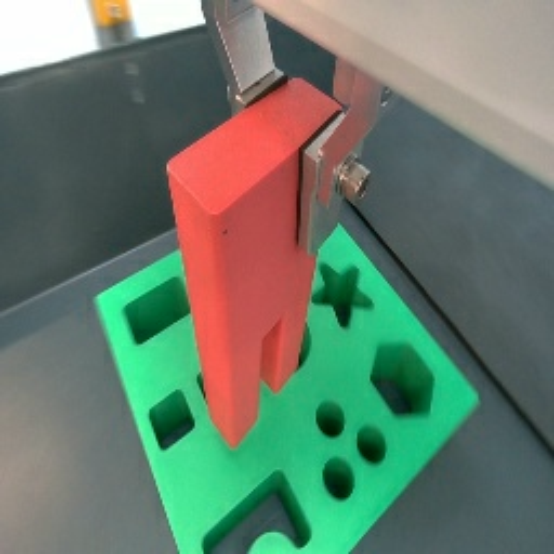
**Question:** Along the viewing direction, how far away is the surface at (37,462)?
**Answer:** 26.6 centimeters.

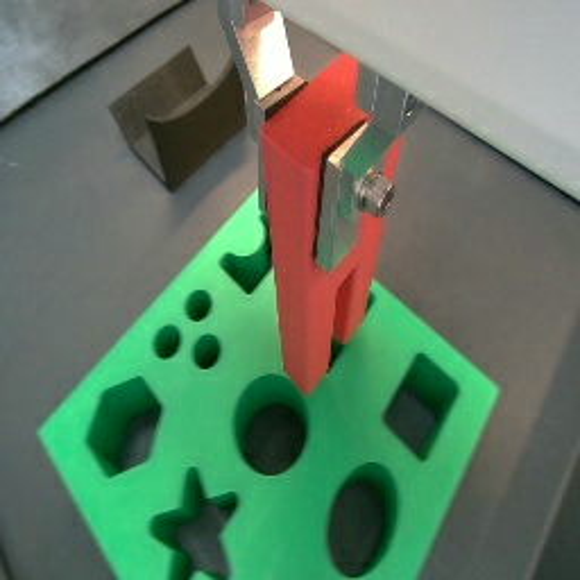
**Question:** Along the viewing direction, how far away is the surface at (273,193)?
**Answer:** 13.2 centimeters.

